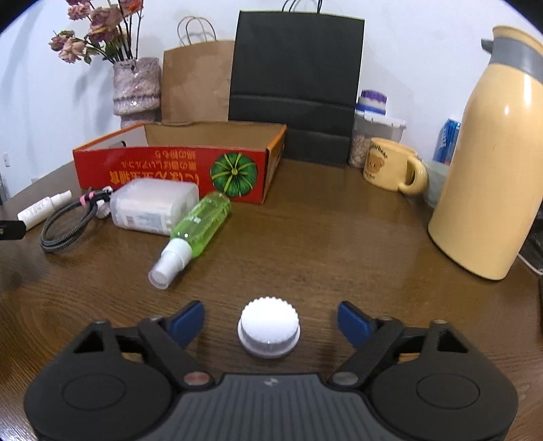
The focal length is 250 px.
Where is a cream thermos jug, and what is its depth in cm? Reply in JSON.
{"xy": [487, 207], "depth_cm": 19.7}
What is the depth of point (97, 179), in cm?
32.2
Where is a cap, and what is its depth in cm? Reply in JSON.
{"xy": [268, 326], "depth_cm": 15.0}
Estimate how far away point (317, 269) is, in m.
0.225
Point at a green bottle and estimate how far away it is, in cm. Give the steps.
Location: (193, 233)
Edges: (173, 229), (203, 250)
Apparent size = √((203 - 173)² + (250 - 229)²) = 37 px
True size ≈ 3.2 cm
Distance = focal length · true size / apparent size = 250 · 3.2 / 37 = 21.6 cm
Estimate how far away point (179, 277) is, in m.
0.201
